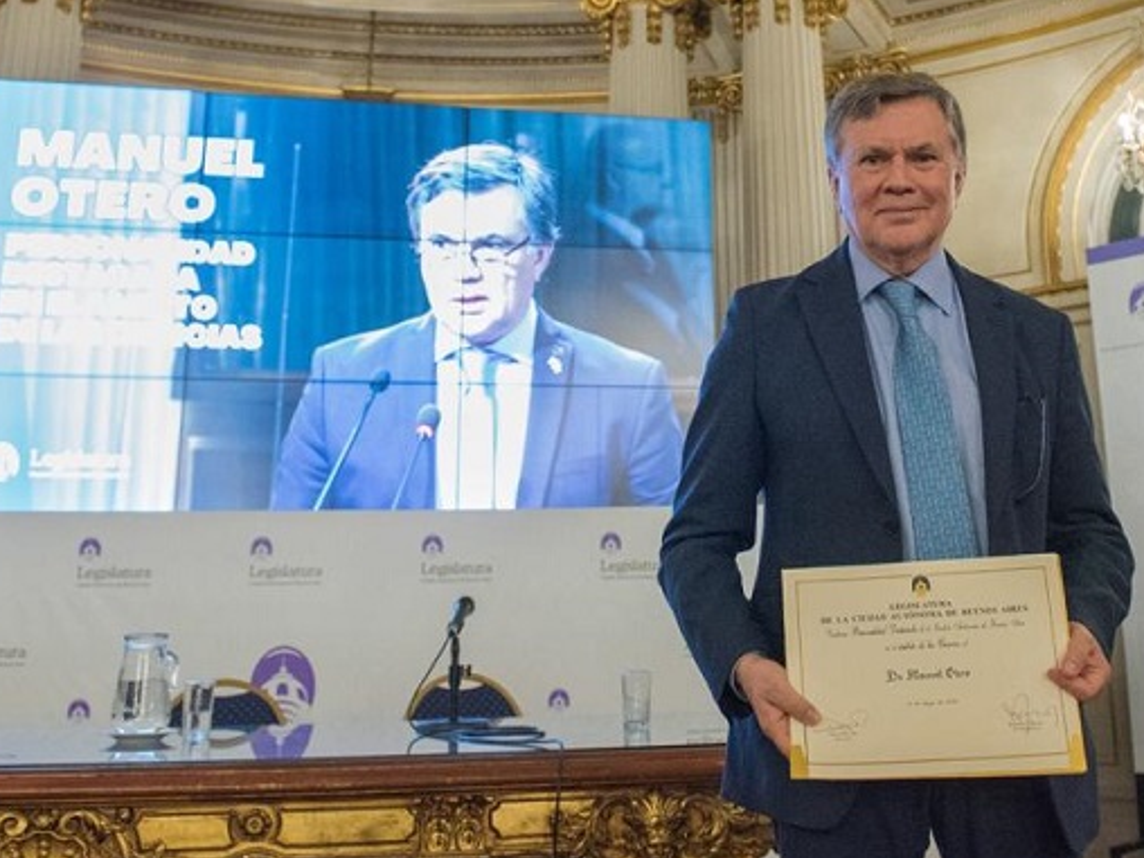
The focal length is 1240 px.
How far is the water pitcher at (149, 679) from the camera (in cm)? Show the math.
Endpoints: (153, 632), (139, 738)
True size ≈ 22.7 cm
Size in the image = √((153 - 139)² + (738 - 632)²) = 107 px
Depth = focal length × true size / size in the image = 1240 × 22.7 / 107 = 263.1 cm
